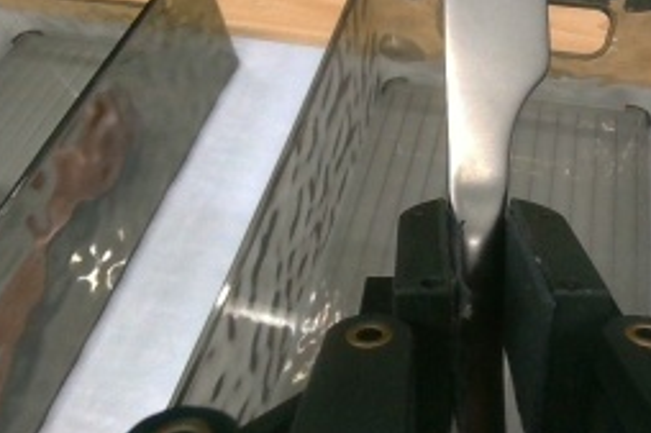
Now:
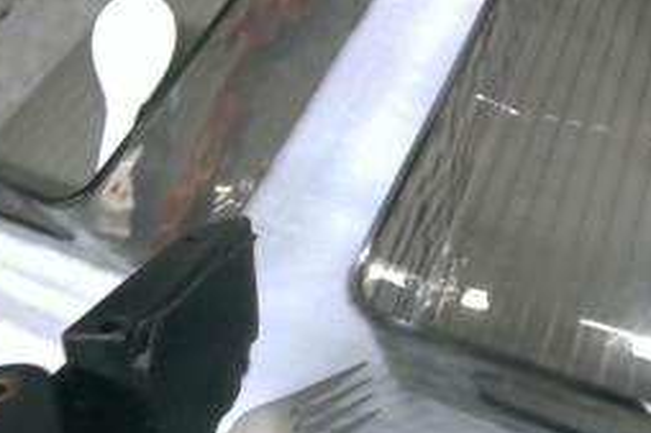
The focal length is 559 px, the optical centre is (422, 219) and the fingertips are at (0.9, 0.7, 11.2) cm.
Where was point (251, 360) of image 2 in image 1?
out of view
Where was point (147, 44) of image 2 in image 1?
out of view
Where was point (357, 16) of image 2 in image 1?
[178, 166]
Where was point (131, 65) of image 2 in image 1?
out of view
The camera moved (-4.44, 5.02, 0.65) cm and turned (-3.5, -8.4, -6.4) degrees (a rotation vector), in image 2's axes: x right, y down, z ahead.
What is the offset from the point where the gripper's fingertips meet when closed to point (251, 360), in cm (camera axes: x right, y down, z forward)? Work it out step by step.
Same point in image 1: out of view, so can't triangulate
Depth ≈ 20.9 cm
Right of the camera = (x - centre x) · depth / focal length = (251 - 422) · 20.9 / 559 = -6.4 cm
Down from the camera = (y - centre y) · depth / focal length = (360 - 219) · 20.9 / 559 = 5.3 cm
Offset = (right, down, depth) - fingertips = (-6.4, 5.3, 20.9) - (0.9, 0.7, 11.2) = (-7.3, 4.6, 9.7) cm
Between the fingers? no
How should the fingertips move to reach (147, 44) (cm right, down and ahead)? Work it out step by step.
Same point in image 1: out of view, so can't triangulate
Depth ≈ 27.3 cm
Right of the camera = (x - centre x) · depth / focal length = (147 - 422) · 27.3 / 559 = -13.4 cm
Down from the camera = (y - centre y) · depth / focal length = (44 - 219) · 27.3 / 559 = -8.5 cm
Offset = (right, down, depth) - fingertips = (-13.4, -8.5, 27.3) - (0.9, 0.7, 11.2) = (-14.3, -9.2, 16.1) cm
Between the fingers? no
